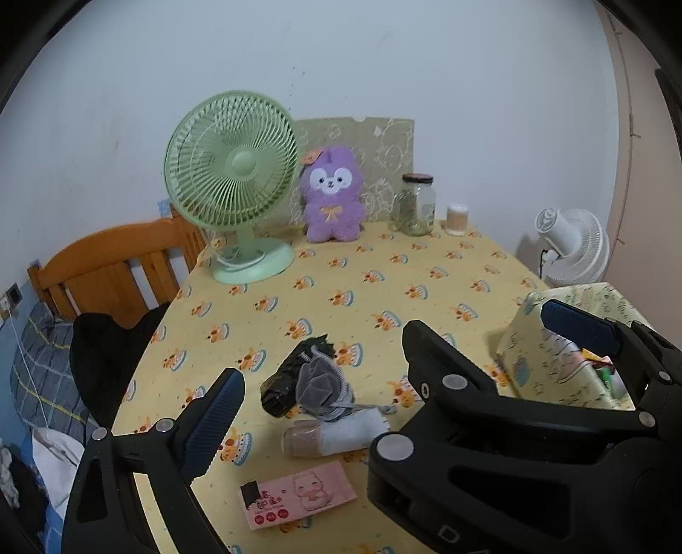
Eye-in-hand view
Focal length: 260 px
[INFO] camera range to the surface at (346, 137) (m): 0.543
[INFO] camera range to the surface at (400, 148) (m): 0.571
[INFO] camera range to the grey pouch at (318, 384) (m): 0.205
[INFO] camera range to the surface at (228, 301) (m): 0.406
